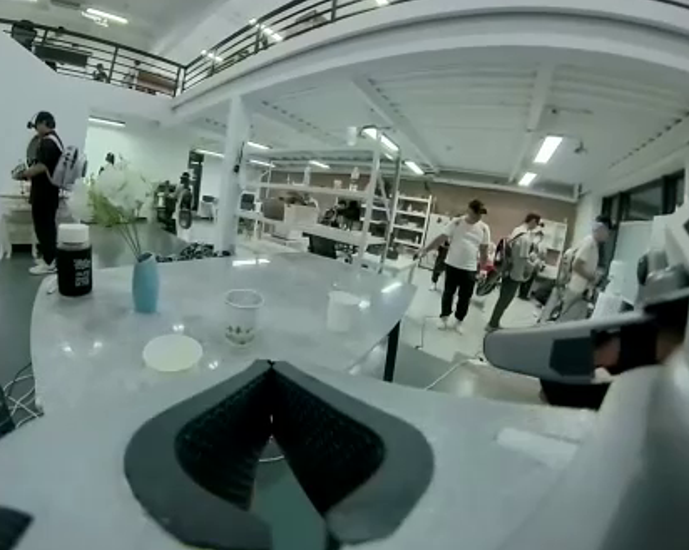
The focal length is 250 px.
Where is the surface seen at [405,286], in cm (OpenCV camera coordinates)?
(24.7, 4.9, 105.7)

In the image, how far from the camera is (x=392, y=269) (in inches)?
113.73

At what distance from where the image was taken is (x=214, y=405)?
6.9 cm

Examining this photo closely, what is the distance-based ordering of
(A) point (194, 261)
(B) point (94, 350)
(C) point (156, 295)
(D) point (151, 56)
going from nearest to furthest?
(B) point (94, 350) → (C) point (156, 295) → (A) point (194, 261) → (D) point (151, 56)

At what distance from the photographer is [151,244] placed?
121.55 inches

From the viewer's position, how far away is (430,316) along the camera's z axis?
11.647ft

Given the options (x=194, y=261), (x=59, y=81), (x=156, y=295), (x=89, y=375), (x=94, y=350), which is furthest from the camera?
(x=59, y=81)

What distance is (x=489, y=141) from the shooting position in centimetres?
387.6

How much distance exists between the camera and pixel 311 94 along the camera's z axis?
121.68 inches

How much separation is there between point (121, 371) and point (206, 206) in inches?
209.00

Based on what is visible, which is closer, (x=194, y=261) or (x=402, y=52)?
(x=194, y=261)

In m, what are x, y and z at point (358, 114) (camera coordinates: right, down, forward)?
(0.346, -2.569, 3.682)

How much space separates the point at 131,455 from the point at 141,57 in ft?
20.277

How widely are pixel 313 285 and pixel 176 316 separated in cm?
46.3

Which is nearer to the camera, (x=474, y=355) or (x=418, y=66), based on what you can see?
(x=418, y=66)

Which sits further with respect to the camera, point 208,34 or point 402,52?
point 208,34

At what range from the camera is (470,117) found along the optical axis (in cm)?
318.0

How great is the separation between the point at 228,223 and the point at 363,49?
262.3 centimetres

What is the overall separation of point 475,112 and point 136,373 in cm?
414.7

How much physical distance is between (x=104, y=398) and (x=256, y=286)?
0.516 m

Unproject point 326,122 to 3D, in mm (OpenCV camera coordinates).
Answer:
(-215, -2875, 4309)

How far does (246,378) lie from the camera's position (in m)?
0.090

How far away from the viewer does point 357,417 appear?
7.4cm
